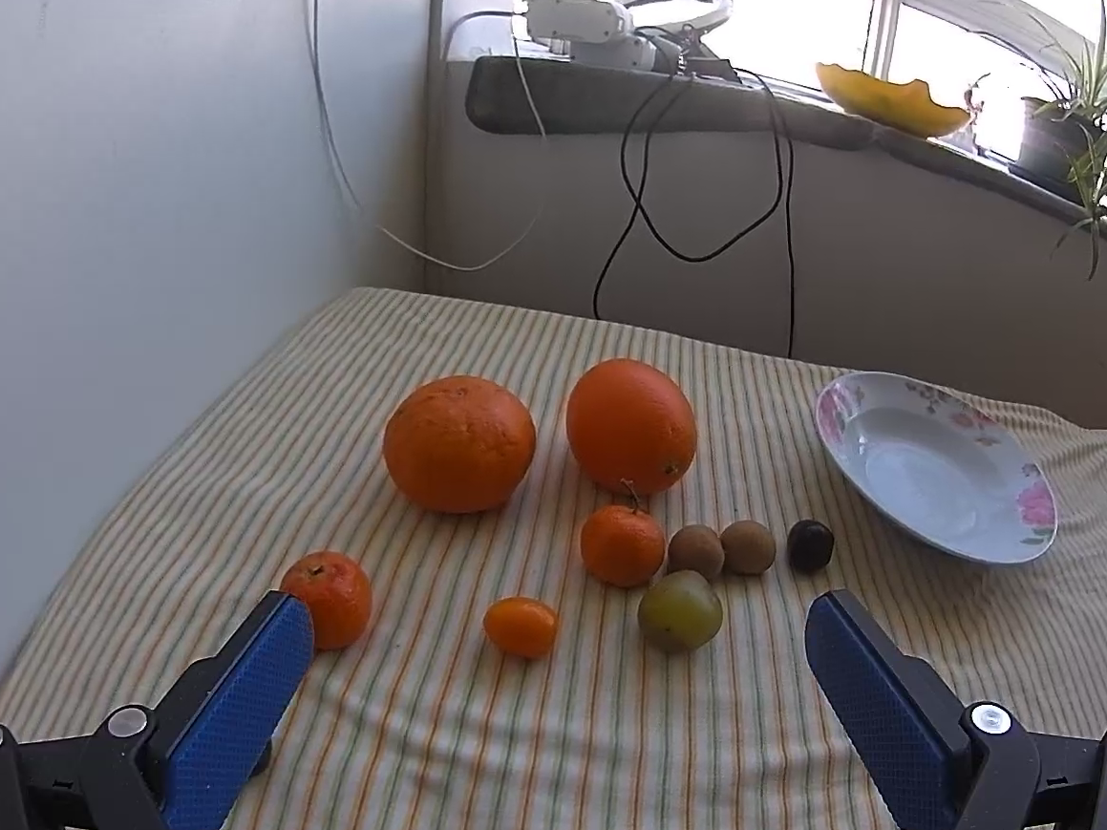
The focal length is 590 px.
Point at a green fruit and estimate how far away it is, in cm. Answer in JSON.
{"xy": [680, 615], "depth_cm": 21.2}
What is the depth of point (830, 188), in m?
0.519
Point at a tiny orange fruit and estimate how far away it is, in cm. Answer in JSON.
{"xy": [622, 542], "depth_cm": 24.0}
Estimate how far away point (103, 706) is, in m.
0.163
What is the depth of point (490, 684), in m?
0.207
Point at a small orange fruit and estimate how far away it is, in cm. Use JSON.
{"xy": [330, 585], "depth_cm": 20.2}
